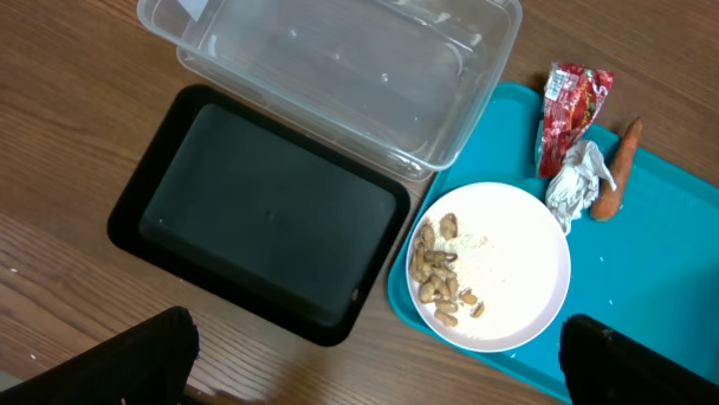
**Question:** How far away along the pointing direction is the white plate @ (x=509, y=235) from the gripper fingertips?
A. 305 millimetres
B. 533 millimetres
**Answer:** A

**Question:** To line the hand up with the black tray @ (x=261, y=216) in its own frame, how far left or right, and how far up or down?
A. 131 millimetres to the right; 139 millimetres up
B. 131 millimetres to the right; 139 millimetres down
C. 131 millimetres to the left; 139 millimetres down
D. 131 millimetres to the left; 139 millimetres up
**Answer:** C

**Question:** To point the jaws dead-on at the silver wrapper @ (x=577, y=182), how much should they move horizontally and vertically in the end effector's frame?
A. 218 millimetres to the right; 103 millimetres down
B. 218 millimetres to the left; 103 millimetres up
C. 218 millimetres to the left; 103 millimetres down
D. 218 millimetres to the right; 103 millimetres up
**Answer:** A

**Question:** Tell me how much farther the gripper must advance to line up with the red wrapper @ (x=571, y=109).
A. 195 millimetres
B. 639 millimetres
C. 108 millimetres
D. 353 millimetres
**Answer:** D

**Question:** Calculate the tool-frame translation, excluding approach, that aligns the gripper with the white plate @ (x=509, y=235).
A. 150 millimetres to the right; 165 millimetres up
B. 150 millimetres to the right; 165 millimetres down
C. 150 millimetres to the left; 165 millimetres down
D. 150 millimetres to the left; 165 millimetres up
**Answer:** B

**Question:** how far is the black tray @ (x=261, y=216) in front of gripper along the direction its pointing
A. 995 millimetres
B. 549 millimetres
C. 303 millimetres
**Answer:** C

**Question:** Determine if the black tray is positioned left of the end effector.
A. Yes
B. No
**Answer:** A

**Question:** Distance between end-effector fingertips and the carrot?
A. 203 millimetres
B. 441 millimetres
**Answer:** B

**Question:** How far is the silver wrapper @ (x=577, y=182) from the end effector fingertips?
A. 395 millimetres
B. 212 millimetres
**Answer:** A

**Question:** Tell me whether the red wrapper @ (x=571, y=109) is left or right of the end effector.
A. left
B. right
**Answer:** B

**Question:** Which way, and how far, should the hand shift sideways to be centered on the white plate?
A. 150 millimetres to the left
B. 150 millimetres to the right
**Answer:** B

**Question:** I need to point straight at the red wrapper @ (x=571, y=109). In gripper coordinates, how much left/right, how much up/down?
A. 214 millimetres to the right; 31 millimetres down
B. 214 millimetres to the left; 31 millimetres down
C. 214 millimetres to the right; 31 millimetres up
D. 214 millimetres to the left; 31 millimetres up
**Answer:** A

